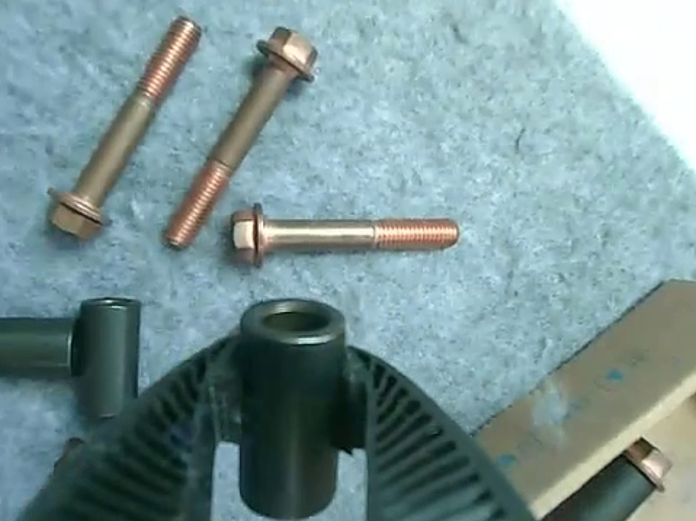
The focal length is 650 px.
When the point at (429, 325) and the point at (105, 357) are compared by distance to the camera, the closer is the point at (105, 357).
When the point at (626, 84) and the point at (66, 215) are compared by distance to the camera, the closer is the point at (66, 215).
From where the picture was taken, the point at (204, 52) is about 20.7cm away.
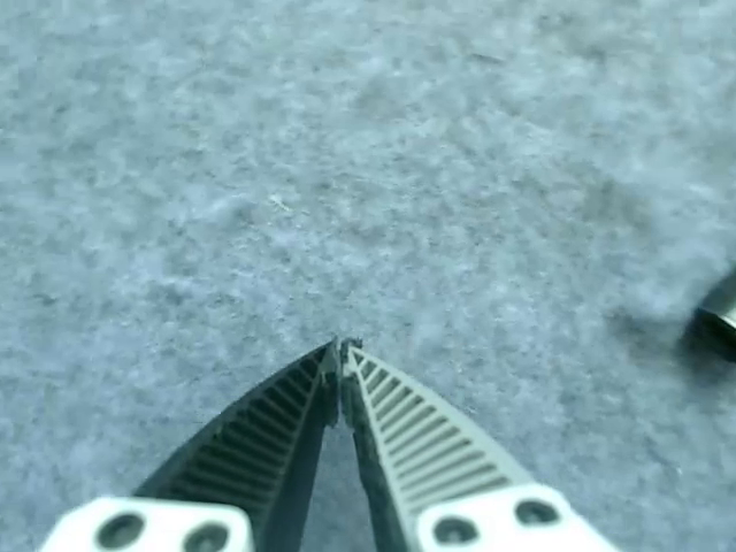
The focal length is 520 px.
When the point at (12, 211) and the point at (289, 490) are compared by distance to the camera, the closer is the point at (289, 490).
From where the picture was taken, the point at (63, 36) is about 15.1cm away.
